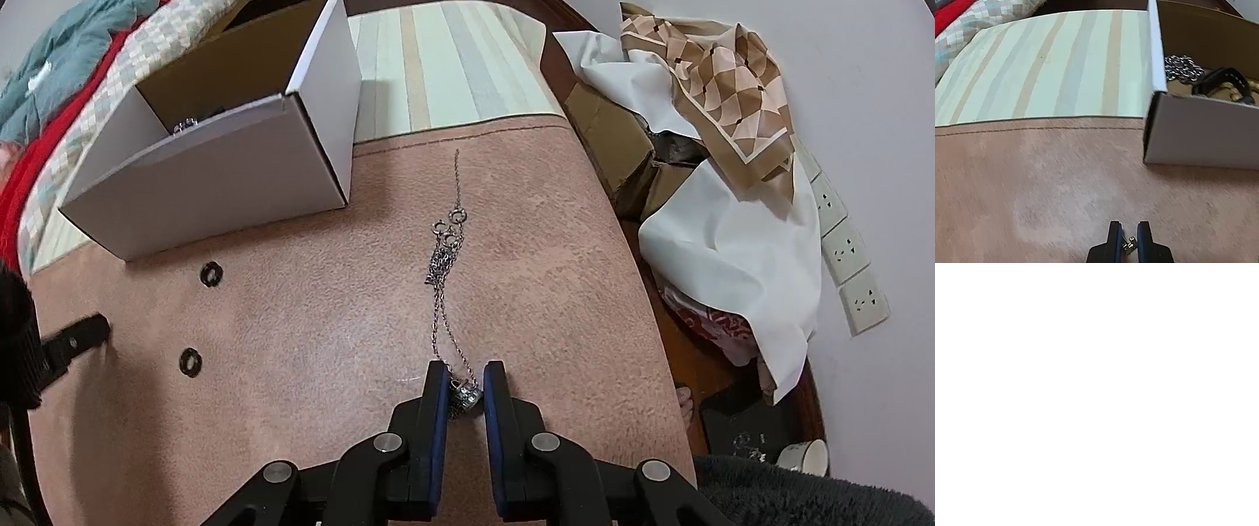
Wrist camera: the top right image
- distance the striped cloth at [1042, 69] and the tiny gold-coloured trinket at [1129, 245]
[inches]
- Approx. 7.2in.
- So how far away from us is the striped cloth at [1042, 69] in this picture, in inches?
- Approx. 8.5in.
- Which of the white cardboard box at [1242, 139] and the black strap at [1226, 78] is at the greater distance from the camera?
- The black strap.
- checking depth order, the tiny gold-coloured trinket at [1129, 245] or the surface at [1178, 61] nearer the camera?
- The tiny gold-coloured trinket at [1129, 245].
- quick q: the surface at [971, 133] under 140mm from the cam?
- No.
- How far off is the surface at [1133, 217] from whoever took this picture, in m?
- Approx. 0.126m.
